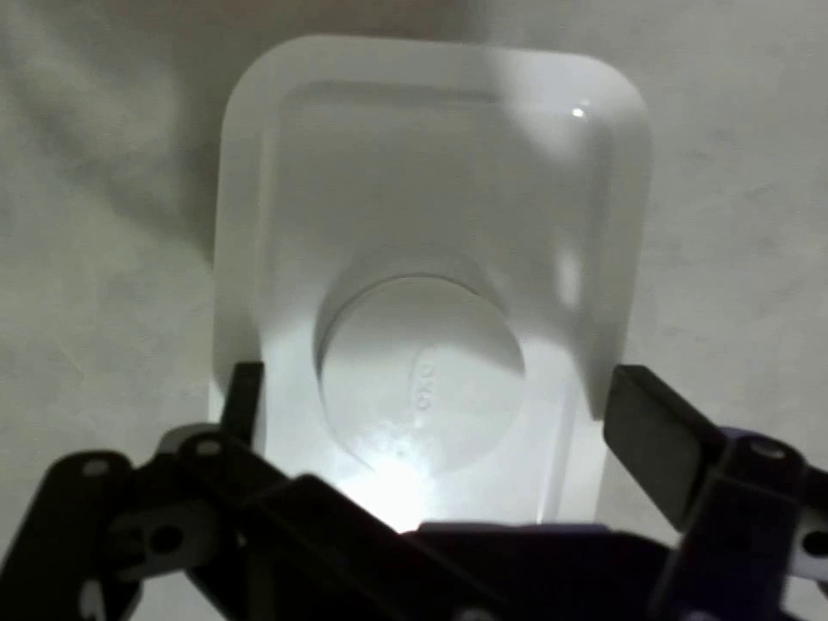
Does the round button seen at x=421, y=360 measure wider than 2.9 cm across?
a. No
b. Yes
b. Yes
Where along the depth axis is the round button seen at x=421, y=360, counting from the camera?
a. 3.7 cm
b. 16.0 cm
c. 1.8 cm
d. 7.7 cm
b. 16.0 cm
